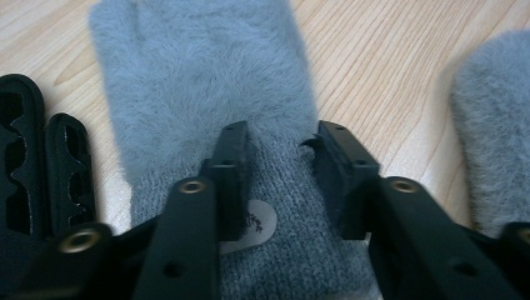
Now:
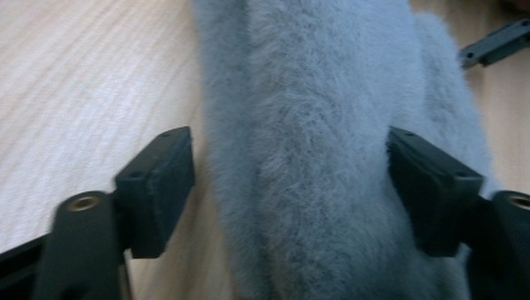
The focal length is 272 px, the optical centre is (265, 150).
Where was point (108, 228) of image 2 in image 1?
on the gripper
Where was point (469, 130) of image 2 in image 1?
out of view
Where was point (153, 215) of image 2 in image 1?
on the gripper
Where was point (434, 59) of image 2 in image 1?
out of view
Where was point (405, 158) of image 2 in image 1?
on the gripper
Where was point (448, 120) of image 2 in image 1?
out of view
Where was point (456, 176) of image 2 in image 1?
on the gripper
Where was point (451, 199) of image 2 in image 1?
on the gripper
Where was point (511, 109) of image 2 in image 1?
out of view
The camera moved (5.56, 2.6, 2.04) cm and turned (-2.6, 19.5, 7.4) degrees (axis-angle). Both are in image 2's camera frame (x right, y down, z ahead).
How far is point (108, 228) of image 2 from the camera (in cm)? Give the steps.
Match in image 1: it moves with the camera, so can't triangulate
Depth: about 5.8 cm
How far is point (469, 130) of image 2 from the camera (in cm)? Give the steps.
Match in image 1: out of view, so can't triangulate
Depth: about 13.2 cm
